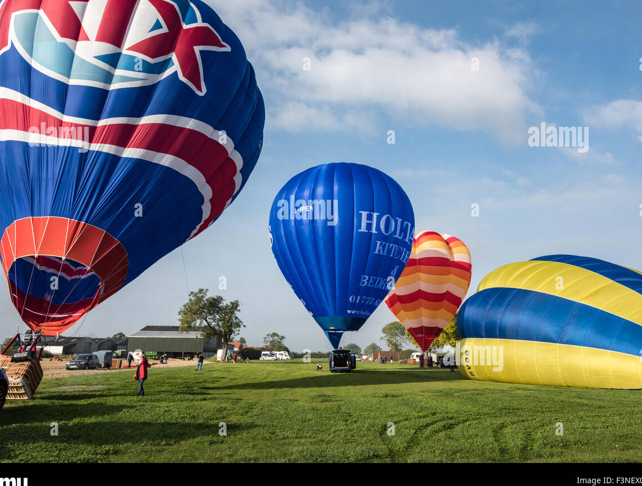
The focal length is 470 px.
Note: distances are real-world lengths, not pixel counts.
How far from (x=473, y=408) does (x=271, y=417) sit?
565 cm

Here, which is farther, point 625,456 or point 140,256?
point 140,256

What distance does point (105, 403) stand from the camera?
13.4m

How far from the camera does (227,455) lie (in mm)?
7455

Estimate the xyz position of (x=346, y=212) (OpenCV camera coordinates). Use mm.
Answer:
(1414, -1674, 25923)

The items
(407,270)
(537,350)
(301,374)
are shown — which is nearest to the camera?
(537,350)

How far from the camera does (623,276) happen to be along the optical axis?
67.0 feet

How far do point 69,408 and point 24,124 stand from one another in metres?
7.91

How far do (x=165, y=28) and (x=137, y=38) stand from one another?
1.01 meters

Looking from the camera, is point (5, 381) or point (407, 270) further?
point (407, 270)

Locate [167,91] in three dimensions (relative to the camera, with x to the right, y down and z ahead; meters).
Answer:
(-4.64, -4.59, 13.88)

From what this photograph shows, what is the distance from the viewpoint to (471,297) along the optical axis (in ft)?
81.3

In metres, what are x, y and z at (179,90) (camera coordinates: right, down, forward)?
(-4.34, -4.67, 14.07)

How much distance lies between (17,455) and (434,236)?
3701 cm

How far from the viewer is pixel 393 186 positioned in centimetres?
2825

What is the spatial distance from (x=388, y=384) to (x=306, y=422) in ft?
38.6

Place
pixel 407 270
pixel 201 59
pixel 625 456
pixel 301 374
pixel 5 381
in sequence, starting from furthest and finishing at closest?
pixel 407 270 > pixel 301 374 > pixel 201 59 > pixel 5 381 > pixel 625 456

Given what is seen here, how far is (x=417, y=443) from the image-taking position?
28.2 feet

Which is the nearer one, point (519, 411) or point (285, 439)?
point (285, 439)

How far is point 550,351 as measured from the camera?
64.8 ft

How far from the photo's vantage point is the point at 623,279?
20.2 metres

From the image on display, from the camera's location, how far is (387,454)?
7719 millimetres
